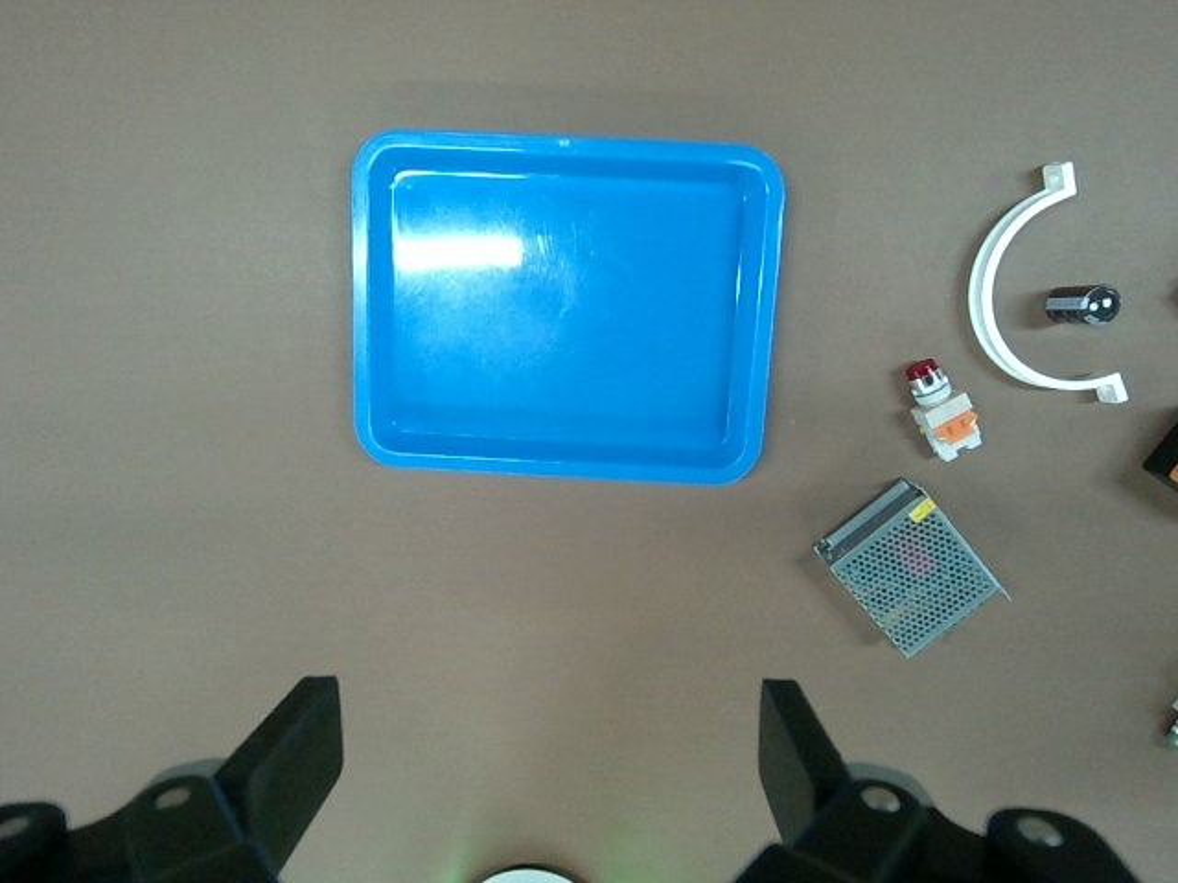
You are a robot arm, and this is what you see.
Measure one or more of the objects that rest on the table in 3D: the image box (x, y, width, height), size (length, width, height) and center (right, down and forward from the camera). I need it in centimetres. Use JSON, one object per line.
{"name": "black cylindrical capacitor", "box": [1045, 285, 76, 39], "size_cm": [3.5, 2.5, 4.8], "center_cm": [38.8, -10.9, 56.0]}
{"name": "white curved handle", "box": [968, 162, 160, 241], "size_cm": [19.7, 10.3, 2.4], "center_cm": [35.7, -11.0, 57.2]}
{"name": "blue plastic tray", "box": [352, 131, 432, 353], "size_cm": [33.2, 26.3, 3.0], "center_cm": [-2.2, -10.4, 58.0]}
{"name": "metal power supply", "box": [814, 478, 193, 179], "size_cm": [12.3, 9.9, 3.9], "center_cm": [27.0, 10.6, 60.7]}

